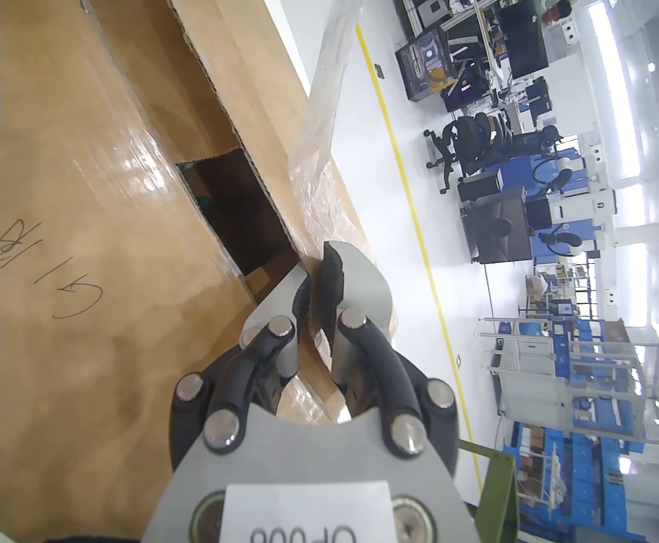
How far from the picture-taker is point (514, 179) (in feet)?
10.410

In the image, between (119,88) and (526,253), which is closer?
(119,88)

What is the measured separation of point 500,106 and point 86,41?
4.782 meters

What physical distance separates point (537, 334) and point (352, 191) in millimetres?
3127

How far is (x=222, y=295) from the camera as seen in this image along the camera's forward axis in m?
0.118

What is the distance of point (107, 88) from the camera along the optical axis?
0.303 ft

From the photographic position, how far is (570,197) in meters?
2.573

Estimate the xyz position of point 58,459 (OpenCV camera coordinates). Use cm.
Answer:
(-8.7, 6.6, 7.5)

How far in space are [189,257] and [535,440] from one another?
18.498 feet

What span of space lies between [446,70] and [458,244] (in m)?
1.819

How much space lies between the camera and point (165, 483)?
94mm

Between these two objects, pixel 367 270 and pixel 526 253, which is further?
pixel 526 253

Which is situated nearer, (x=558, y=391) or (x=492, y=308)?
(x=558, y=391)

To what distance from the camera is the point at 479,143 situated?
7.527 ft

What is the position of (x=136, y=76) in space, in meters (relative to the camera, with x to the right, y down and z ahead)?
(-0.079, -0.083, 0.102)

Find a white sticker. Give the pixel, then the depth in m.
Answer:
(308, 509), 0.045 m

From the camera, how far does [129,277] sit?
0.094 metres

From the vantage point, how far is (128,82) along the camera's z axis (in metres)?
0.099
